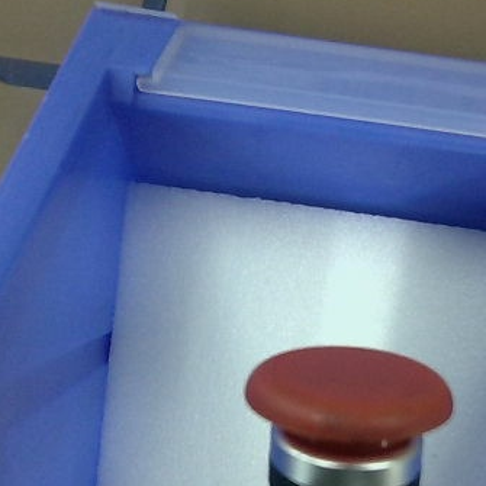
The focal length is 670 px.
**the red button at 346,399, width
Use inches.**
Approximately 1.6 inches.

